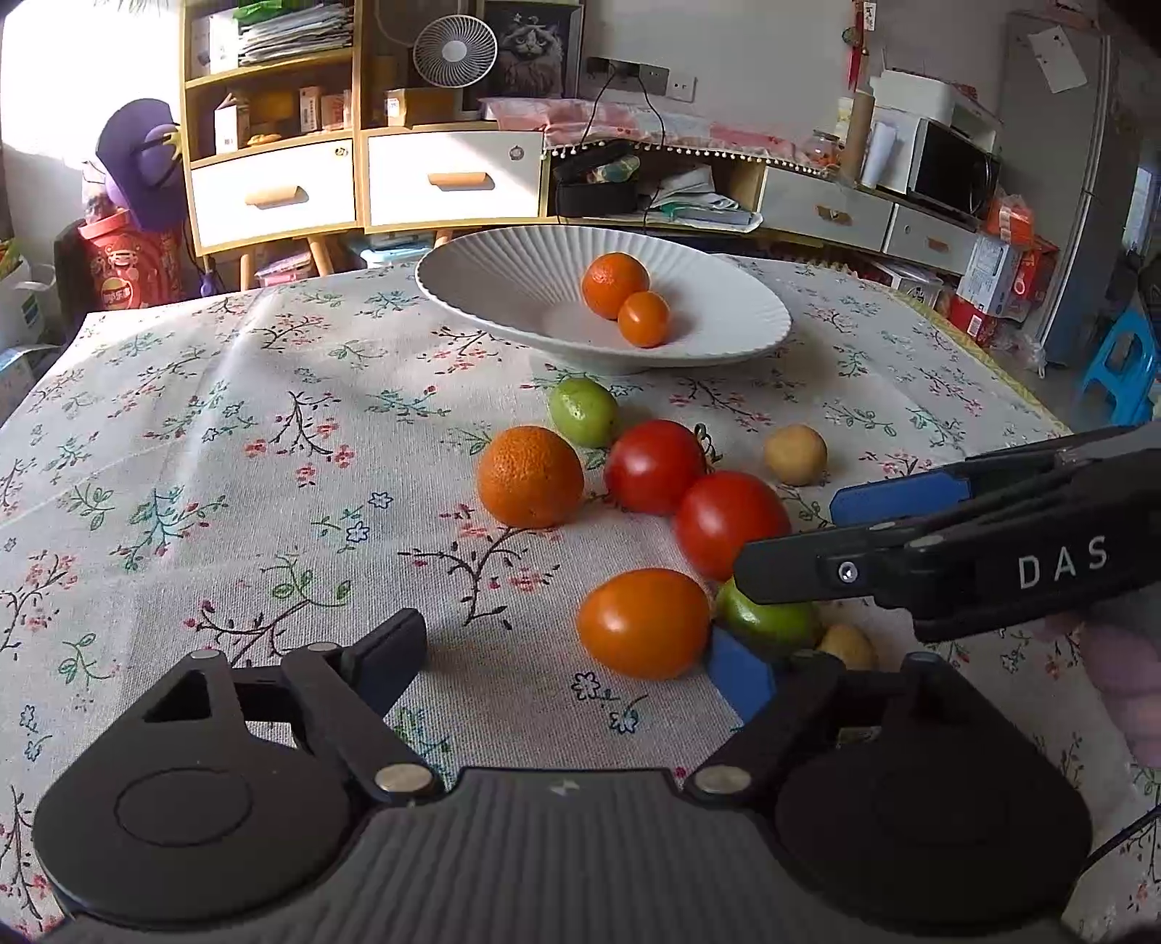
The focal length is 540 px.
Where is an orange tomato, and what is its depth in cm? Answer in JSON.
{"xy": [643, 624], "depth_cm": 13.5}
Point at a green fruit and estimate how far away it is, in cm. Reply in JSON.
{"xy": [582, 411], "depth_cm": 21.1}
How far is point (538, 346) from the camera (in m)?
0.211
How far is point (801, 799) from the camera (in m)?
0.053
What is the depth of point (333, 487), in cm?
19.4
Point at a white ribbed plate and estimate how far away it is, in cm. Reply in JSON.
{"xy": [514, 279], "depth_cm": 30.9}
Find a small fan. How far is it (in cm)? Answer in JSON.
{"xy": [457, 47], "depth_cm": 81.3}
